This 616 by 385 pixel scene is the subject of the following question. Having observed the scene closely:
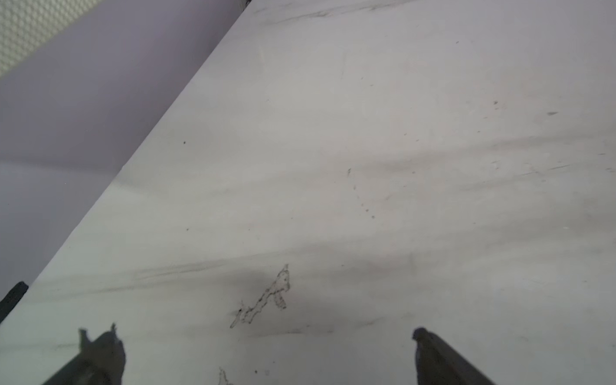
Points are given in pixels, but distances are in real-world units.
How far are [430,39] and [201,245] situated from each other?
0.29m

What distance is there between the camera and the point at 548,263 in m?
0.18

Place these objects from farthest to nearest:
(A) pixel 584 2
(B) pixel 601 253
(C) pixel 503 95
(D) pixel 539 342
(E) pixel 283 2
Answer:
(E) pixel 283 2 → (A) pixel 584 2 → (C) pixel 503 95 → (B) pixel 601 253 → (D) pixel 539 342

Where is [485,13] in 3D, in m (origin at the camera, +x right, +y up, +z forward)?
(0.180, 0.173, 0.322)

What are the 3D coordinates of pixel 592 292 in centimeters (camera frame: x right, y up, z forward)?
(14.1, -4.7, 16.8)

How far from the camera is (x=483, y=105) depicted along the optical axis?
0.25 meters

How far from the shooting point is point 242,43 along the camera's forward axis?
0.36m

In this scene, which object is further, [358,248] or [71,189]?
[71,189]

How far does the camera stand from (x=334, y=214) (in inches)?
8.13

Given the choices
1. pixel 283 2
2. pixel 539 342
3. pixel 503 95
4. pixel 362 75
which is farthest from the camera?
pixel 283 2

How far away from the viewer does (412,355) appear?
0.16 metres

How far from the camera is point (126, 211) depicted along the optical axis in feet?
0.74

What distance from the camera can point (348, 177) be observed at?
22.3cm

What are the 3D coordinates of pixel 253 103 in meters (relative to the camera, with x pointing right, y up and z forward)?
(-0.056, 0.083, 0.286)

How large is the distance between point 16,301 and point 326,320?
0.23 m

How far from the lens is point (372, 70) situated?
29.2 centimetres

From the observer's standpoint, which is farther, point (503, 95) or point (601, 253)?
point (503, 95)

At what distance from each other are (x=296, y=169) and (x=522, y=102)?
0.18 meters

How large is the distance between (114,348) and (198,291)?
0.10 metres

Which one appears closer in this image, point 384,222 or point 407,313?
point 407,313

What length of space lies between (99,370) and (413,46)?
1.101ft

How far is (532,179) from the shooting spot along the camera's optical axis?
20.7cm

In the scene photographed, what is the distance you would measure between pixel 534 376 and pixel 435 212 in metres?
0.09
